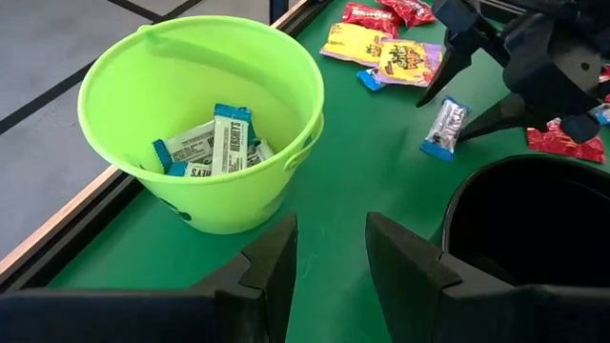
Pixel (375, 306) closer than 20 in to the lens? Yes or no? yes
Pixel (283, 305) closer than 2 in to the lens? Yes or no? no
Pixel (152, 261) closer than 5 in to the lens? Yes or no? no
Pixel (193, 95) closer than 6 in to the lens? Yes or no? no
